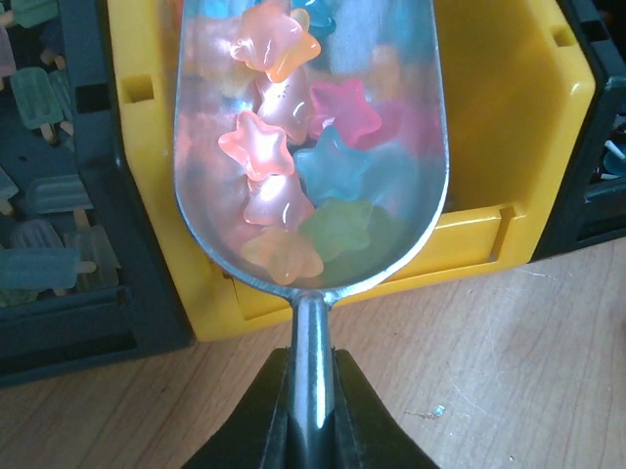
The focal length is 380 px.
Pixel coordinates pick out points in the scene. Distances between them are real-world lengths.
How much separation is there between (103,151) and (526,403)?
17.4 centimetres

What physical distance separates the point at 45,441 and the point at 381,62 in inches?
6.46

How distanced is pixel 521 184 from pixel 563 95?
0.029 m

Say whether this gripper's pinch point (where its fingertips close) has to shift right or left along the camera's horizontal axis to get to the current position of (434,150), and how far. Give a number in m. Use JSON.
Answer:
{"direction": "right", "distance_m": 0.029}

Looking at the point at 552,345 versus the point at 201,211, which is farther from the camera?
the point at 552,345

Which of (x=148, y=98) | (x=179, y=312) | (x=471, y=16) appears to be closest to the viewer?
(x=148, y=98)

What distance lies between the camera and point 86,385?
0.453ft

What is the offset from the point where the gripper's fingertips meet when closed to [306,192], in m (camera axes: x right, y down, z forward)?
(-0.001, -0.045, 0.002)

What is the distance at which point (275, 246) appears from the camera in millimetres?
90

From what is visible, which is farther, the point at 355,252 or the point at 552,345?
the point at 552,345

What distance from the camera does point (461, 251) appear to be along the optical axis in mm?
127

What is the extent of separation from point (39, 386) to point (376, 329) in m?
0.127

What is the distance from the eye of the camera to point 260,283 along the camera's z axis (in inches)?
3.29

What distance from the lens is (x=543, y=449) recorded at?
0.493ft

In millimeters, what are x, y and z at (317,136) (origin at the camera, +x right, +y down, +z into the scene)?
(2, -26, 100)

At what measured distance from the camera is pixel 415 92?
0.312 feet

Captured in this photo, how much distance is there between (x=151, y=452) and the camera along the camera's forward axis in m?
0.135

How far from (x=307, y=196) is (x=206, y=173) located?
25mm

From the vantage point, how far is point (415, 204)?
90 mm

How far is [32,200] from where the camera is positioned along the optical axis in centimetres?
14.9

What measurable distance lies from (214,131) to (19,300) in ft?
0.347

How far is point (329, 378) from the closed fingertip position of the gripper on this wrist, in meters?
0.024

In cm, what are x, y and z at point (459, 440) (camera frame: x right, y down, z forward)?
(5.8, 7.9, 14.8)

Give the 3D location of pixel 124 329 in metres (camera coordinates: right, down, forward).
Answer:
(-0.052, 0.026, 0.107)

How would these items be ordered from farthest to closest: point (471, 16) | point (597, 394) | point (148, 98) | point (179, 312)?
point (597, 394) → point (471, 16) → point (179, 312) → point (148, 98)

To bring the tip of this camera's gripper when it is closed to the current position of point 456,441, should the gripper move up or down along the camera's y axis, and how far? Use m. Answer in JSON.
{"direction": "down", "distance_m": 0.045}
